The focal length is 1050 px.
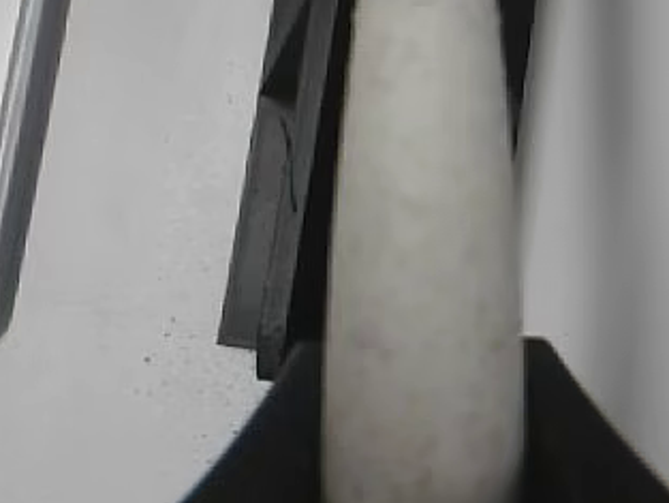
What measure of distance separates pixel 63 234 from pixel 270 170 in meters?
0.064

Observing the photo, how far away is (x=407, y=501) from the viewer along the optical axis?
0.088 meters

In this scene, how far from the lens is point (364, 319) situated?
0.310 ft

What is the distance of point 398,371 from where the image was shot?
9.1cm

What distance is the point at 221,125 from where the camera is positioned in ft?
1.054

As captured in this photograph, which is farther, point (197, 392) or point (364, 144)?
point (197, 392)

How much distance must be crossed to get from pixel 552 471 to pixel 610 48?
246 millimetres

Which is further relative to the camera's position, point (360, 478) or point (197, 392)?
point (197, 392)

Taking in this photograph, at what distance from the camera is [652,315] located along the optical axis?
12.04 inches

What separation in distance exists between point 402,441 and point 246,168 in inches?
9.26

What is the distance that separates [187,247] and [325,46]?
0.143m

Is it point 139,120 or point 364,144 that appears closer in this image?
point 364,144

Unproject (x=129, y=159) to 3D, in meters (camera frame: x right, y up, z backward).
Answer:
(-0.061, 0.028, -0.323)

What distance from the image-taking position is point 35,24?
12.69 inches

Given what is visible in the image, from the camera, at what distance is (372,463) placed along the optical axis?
9.0 cm

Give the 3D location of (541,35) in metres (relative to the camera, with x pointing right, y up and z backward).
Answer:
(0.063, 0.066, -0.314)

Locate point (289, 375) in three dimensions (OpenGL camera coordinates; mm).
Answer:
(-4, -13, -108)

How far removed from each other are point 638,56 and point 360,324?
0.798ft

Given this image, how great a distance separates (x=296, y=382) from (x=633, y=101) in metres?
0.232

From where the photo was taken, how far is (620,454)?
91 millimetres

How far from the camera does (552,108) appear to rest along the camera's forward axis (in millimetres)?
312
